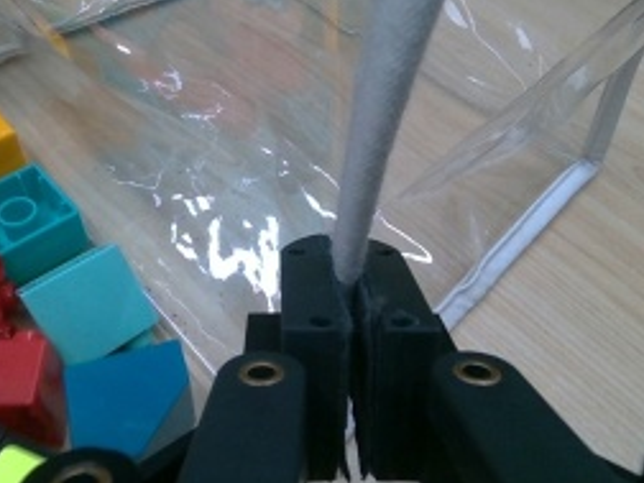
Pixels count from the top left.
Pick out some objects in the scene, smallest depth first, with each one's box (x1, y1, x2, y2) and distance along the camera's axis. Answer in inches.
- blue toy block: [64, 340, 194, 460]; 5.5 in
- blue toy block: [18, 245, 156, 365]; 6.6 in

